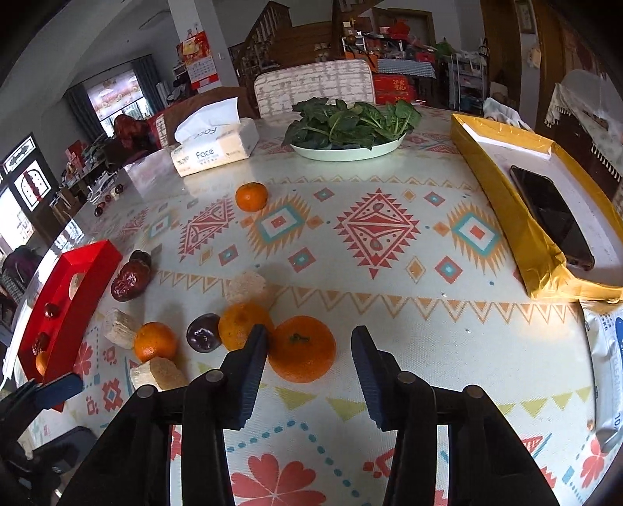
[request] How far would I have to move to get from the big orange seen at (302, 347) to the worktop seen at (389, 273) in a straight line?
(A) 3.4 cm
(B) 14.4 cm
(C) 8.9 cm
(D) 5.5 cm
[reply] (C)
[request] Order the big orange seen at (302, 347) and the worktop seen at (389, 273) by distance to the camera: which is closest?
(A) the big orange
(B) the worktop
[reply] (A)
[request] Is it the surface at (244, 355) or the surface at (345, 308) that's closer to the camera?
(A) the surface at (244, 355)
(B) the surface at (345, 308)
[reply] (A)
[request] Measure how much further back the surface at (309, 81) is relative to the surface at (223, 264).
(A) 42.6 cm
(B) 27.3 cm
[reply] (A)
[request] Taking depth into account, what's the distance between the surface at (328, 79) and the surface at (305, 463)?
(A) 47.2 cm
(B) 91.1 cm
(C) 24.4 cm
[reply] (B)
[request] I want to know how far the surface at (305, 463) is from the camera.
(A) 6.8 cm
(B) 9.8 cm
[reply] (B)
